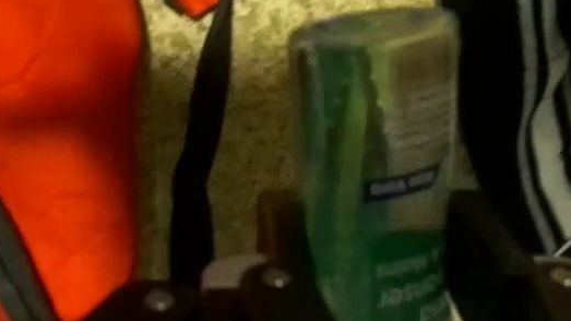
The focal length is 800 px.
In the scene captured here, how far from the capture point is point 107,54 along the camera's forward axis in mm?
275

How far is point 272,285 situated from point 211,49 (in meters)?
0.19

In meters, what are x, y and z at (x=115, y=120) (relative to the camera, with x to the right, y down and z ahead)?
(-0.060, -0.014, 0.278)

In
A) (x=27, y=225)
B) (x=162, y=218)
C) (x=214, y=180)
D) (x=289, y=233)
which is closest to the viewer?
(x=289, y=233)

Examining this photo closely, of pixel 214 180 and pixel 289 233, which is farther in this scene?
pixel 214 180

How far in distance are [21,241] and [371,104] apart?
0.592 ft

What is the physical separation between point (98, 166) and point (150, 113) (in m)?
0.07

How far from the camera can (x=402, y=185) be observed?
0.16 meters

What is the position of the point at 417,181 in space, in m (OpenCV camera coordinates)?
(0.025, 0.004, 0.157)

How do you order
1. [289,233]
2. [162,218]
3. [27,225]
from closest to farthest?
[289,233] < [27,225] < [162,218]

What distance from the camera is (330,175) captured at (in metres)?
0.15

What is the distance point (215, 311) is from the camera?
0.411ft

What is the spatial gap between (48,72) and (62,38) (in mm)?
12

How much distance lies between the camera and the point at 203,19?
13.35 inches

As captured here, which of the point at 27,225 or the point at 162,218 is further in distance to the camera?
the point at 162,218

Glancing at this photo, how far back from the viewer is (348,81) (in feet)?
0.49

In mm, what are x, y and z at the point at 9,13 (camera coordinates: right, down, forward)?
(-87, -46, 246)

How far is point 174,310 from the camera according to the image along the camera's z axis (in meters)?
0.12

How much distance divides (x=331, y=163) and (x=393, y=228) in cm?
1.8

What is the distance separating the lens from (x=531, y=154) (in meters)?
0.37

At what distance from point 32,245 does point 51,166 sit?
0.04m

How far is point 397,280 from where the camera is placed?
161 millimetres
